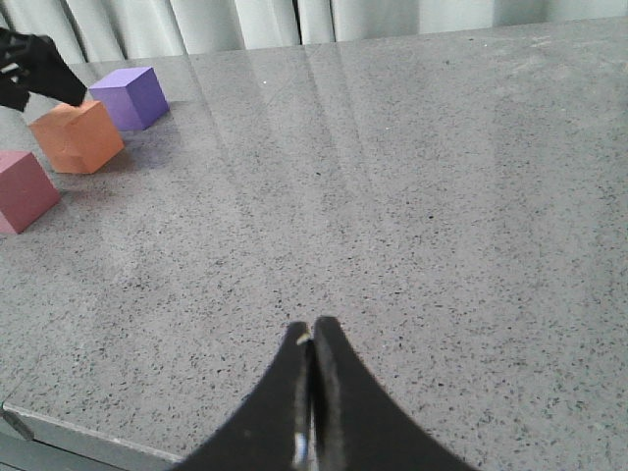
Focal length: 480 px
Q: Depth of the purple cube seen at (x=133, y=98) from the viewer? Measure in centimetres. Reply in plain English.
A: That's 61.0 centimeters.
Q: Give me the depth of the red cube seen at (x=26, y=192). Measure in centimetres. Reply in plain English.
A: 47.9 centimeters, roughly.
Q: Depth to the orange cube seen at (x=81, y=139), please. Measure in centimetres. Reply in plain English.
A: That's 53.6 centimeters.
